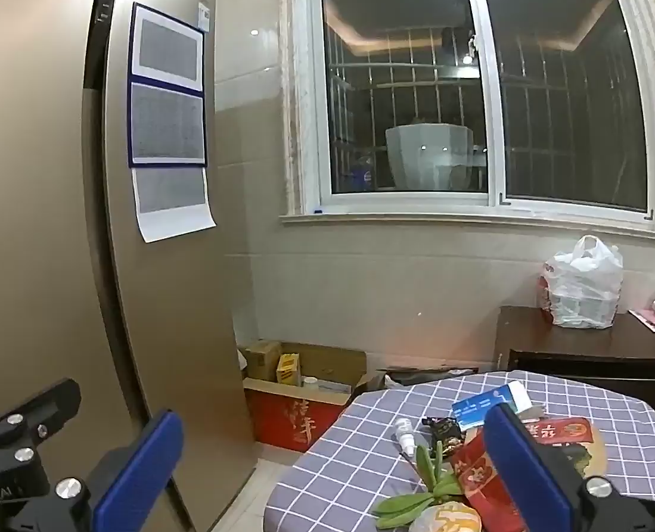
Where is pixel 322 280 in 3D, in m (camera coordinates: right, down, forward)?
(-0.021, 0.056, 1.450)

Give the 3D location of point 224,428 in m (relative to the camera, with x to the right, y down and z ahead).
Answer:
(-0.344, 0.531, 1.098)

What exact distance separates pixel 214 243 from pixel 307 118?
656 mm

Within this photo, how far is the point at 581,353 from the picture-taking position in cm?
76.0

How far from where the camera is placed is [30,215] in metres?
0.499

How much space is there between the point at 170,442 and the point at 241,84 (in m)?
1.586

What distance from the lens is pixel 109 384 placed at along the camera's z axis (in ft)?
2.217

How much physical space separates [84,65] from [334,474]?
2.953 feet

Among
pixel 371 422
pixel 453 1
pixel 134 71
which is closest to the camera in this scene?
pixel 371 422

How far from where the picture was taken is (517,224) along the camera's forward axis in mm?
1141

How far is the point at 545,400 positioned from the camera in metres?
0.490

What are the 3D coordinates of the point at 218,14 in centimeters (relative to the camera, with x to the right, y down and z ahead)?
(-50.6, -120.1, 137.2)

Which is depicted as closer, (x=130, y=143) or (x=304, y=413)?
(x=130, y=143)

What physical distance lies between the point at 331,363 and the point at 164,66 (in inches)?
49.25

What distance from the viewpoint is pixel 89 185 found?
65.6 cm

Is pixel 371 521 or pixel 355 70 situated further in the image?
pixel 355 70

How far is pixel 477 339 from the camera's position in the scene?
1262 millimetres

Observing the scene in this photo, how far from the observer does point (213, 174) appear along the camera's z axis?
3.442ft

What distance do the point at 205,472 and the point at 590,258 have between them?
1355 millimetres

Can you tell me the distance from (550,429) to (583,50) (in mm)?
1445

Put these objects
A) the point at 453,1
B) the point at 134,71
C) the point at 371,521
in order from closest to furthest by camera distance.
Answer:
the point at 371,521
the point at 134,71
the point at 453,1

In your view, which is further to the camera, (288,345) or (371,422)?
(288,345)

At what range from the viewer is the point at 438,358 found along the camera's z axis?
1.330 meters
